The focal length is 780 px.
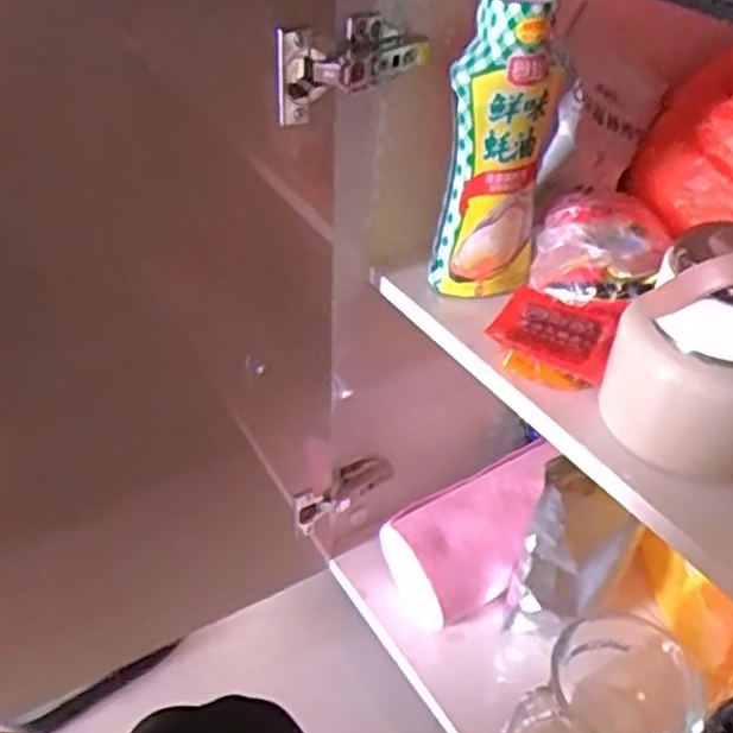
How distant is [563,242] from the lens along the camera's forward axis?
1.959ft

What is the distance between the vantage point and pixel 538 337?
0.55 meters

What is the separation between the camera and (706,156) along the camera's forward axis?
650 mm

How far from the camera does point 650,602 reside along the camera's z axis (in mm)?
808

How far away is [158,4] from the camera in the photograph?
1.903 ft

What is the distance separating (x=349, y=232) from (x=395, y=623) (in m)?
0.40

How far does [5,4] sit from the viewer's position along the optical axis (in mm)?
582

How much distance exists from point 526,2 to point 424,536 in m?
0.50

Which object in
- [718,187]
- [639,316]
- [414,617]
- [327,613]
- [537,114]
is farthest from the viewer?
[327,613]

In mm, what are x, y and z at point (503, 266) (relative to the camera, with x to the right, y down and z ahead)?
(108, -79, 616)

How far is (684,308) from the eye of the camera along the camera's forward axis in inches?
17.27

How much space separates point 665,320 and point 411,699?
0.65 meters

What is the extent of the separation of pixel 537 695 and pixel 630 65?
22.02 inches

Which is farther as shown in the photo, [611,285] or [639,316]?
[611,285]

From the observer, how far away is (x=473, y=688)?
76.5 cm

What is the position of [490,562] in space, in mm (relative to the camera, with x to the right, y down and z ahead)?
(123, 195, 776)

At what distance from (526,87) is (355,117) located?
0.16 m

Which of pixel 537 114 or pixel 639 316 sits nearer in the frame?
pixel 639 316

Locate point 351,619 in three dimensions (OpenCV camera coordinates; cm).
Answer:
(-1.8, 29.3, 90.4)

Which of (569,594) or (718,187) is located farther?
(569,594)

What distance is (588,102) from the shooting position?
65.7cm

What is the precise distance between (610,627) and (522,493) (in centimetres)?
16.1

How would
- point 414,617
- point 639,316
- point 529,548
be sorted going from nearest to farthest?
point 639,316 < point 529,548 < point 414,617
